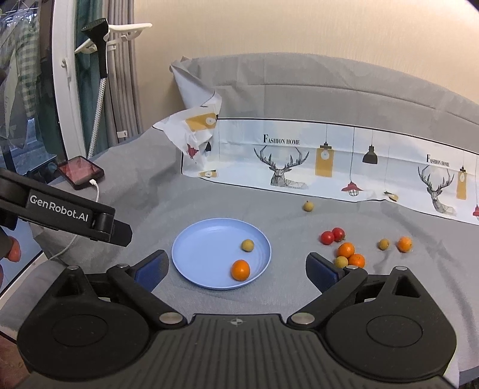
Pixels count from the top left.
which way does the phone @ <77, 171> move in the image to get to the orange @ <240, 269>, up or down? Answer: down
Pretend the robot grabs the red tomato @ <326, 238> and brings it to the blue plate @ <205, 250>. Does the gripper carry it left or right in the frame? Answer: left
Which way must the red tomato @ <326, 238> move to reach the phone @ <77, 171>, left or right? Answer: left
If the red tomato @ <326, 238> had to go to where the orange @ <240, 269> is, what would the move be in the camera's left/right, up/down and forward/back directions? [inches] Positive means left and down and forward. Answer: (8, 1, -3)
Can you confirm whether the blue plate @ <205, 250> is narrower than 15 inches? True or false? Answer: true
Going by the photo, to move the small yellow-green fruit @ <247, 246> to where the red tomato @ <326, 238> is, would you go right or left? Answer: right
